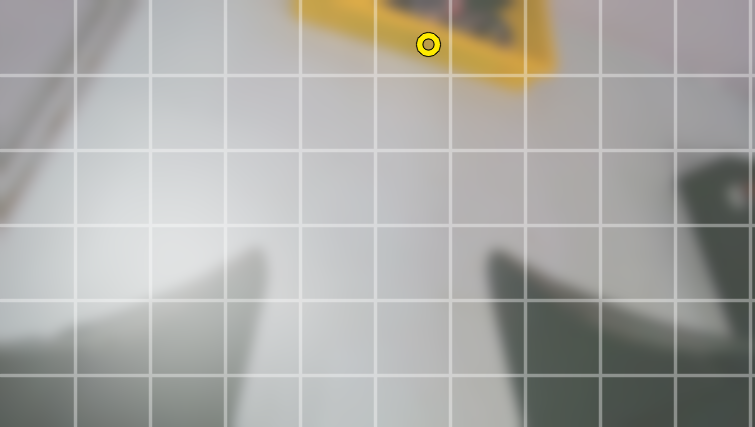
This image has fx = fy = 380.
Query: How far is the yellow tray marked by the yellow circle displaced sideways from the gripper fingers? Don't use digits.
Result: Right by seven centimetres
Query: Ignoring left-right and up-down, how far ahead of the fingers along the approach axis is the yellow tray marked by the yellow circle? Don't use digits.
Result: Forty-one centimetres
